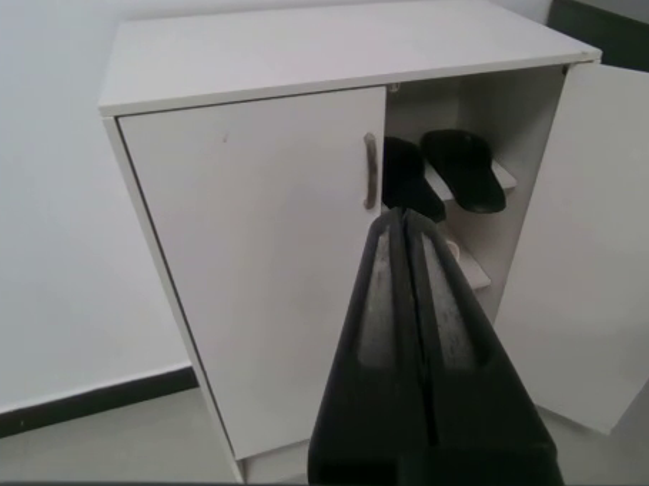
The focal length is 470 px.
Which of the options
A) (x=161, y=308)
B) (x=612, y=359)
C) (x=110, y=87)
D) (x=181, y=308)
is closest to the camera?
(x=110, y=87)

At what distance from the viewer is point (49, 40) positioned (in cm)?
62.0

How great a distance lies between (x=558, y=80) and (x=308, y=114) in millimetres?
322

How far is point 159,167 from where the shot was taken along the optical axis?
17.18 inches

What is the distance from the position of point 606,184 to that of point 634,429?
0.750 metres

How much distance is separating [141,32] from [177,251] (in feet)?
0.896

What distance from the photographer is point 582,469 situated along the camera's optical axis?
951 millimetres

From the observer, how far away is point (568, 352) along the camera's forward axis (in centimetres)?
75.0

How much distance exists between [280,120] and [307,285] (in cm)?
22.3

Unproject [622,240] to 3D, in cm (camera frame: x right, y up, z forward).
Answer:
(40.1, 0.4, 59.6)

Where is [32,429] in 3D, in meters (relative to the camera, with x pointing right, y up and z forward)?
(-0.607, -0.391, 1.033)

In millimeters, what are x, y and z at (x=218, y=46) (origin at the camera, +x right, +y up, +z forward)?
(-110, 209, 510)

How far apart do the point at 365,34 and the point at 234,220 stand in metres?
0.261

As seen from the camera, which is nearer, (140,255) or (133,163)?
(133,163)

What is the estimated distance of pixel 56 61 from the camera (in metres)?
0.635

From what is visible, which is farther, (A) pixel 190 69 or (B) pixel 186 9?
(B) pixel 186 9

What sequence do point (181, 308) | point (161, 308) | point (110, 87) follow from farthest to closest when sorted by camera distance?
point (161, 308) → point (181, 308) → point (110, 87)

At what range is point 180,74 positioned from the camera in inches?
17.46

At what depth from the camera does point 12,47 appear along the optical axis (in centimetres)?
61.6

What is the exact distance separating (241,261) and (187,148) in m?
0.147

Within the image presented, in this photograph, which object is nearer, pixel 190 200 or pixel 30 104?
pixel 190 200

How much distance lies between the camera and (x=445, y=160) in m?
0.717

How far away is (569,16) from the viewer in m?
0.718
